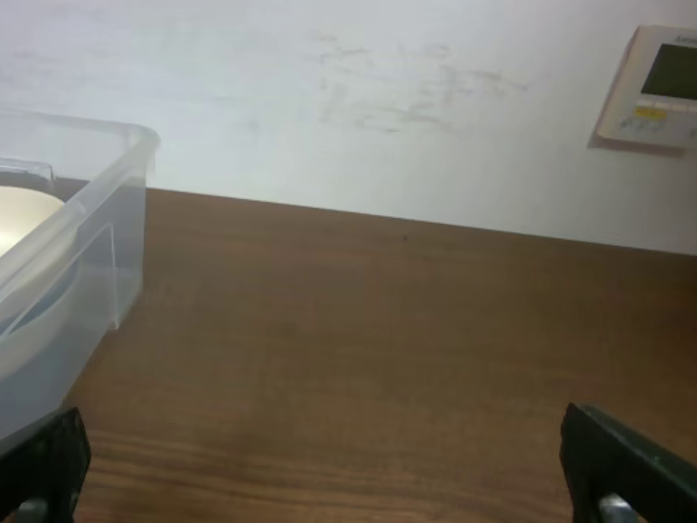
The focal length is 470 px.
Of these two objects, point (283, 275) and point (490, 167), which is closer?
point (283, 275)

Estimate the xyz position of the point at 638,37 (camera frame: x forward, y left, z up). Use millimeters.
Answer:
(519, -306, 238)

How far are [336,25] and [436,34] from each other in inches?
4.34

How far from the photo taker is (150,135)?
351 millimetres

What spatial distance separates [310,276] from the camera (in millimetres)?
470

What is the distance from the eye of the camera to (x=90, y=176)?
0.374 metres

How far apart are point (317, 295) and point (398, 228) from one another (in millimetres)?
199

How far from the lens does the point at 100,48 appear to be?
0.520m

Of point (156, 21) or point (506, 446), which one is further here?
point (156, 21)

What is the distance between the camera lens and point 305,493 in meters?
0.267

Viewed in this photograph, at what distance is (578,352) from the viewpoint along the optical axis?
0.428m

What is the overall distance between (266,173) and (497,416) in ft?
1.299

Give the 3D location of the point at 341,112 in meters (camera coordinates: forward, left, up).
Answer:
(0.561, 0.009, 0.177)

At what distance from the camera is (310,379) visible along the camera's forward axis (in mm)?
346

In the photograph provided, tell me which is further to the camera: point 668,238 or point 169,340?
point 668,238

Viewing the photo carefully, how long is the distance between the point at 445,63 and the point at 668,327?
0.360 metres

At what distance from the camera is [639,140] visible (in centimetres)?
57.6

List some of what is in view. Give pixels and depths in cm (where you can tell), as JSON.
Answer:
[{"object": "container", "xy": [73, 234]}, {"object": "white wall", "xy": [333, 102], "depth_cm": 55.5}, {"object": "small thermostat panel", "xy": [684, 84], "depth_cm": 54.4}]
